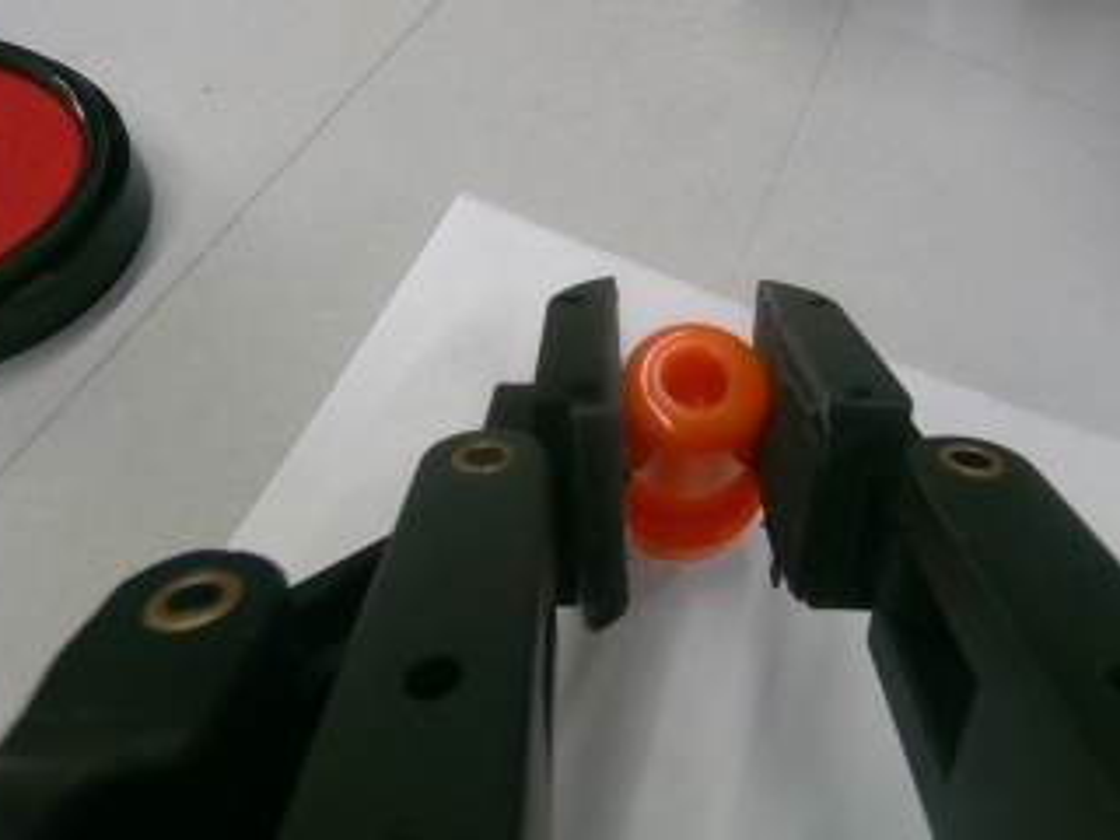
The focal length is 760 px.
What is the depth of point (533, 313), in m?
0.14
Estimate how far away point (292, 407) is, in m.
0.13
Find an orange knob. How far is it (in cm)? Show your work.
Pixel: (691, 376)
Edge pixels: (696, 327), (696, 558)
Apparent size = 558 - 327 = 231 px
Physical size ≈ 3.1 cm
Distance from the camera = focal length × physical size / apparent size = 760 × 3.1 / 231 = 10.2 cm
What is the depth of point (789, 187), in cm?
16.8
